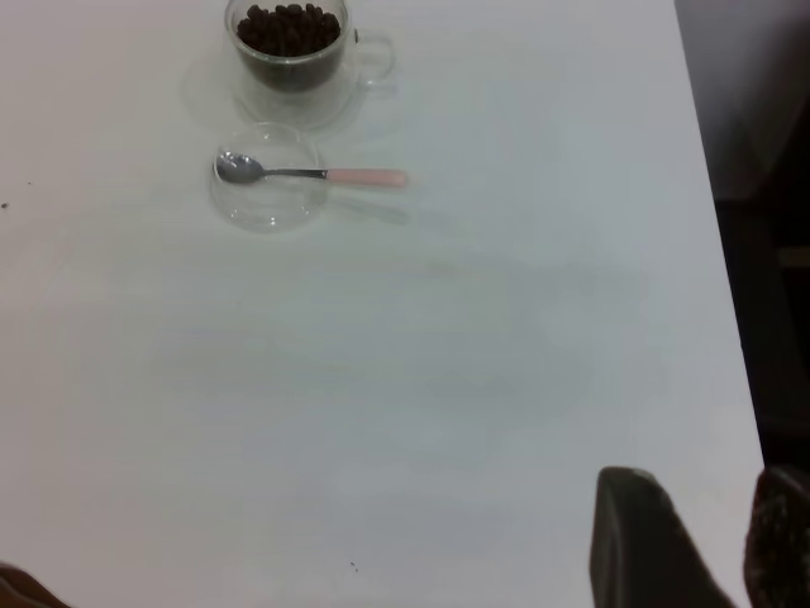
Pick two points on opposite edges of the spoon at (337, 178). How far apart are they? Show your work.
True span ≈ 13.4 cm
Edges: (217, 166), (403, 186)
Apparent span = √((403 − 217)² + (186 − 166)²) = 187 px
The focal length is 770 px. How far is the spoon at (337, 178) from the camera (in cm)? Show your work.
Distance from the camera = focal length × true span / apparent span = 770 × 13.4 / 187 = 55.2 cm
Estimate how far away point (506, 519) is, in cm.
45.3
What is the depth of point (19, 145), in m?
0.552
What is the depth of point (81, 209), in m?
0.532
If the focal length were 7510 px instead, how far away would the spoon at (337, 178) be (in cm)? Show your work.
Distance from the camera = focal length × true span / apparent span = 7510 × 13.4 / 187 = 538.1 cm
